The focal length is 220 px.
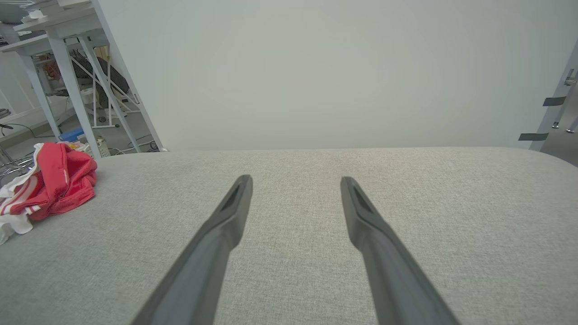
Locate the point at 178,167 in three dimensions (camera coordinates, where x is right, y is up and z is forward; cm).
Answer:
(-22.2, -1.3, 44.5)

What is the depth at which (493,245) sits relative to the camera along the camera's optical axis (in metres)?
0.220

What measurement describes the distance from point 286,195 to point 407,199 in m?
0.164

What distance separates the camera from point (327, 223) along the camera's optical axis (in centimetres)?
27.1

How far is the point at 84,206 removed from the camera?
36.7cm

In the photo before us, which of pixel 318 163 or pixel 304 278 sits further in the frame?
pixel 318 163

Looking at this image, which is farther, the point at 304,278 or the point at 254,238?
the point at 254,238

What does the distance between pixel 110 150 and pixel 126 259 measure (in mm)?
1732

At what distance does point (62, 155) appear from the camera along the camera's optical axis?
0.389m

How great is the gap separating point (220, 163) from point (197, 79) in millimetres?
375

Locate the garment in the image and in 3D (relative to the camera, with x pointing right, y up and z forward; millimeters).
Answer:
[50,185], at (-401, -41, 356)

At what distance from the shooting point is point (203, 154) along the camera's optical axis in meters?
0.494

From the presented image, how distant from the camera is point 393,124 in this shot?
60.9 cm

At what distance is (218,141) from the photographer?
782 millimetres

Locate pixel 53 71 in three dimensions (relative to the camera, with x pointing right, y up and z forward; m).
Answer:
(-2.037, 0.775, 1.814)

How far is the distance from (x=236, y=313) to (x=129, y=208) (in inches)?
10.19

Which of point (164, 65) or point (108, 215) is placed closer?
point (108, 215)

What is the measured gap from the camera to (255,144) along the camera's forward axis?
29.45 inches
